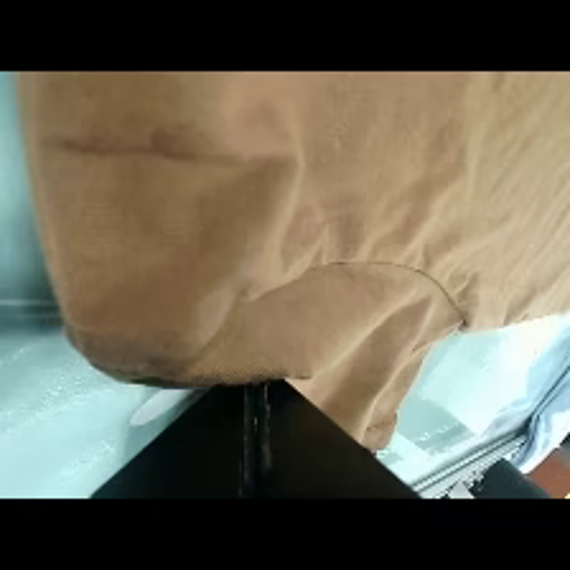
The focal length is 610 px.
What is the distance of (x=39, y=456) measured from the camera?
15.8 cm

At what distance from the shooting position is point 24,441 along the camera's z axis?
5.94 inches
